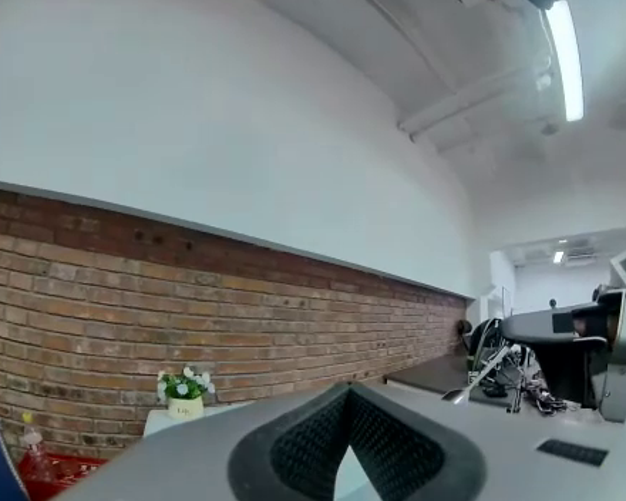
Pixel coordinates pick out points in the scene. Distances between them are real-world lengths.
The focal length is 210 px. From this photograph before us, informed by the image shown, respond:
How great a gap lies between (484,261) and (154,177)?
313.9 cm

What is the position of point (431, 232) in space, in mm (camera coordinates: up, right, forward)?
(171, 990, 1646)

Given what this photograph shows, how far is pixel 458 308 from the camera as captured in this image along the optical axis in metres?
2.082

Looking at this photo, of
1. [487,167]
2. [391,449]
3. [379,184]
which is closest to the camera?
[391,449]

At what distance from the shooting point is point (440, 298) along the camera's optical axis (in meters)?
1.822

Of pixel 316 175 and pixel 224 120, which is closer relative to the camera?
pixel 224 120

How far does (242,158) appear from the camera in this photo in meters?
0.837

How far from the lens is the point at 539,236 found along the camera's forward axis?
5.672 ft

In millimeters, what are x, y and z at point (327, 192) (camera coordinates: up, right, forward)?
(285, 70, 1054)

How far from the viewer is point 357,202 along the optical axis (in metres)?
1.165

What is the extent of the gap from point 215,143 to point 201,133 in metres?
0.068

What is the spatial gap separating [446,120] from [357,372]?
206.7cm

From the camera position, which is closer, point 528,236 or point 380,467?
point 380,467

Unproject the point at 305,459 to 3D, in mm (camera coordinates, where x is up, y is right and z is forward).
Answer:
(-81, -6, 62)

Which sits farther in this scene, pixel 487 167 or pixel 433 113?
pixel 487 167

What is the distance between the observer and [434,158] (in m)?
2.025

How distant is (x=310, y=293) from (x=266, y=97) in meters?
0.989

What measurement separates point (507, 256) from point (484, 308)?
13.105 feet

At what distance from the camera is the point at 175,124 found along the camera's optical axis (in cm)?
70.5

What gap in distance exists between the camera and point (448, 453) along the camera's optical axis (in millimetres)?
38

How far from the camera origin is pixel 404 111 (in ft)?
5.985

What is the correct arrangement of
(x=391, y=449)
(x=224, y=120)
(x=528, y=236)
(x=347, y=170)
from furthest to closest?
(x=528, y=236)
(x=347, y=170)
(x=224, y=120)
(x=391, y=449)

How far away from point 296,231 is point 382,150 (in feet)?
3.211
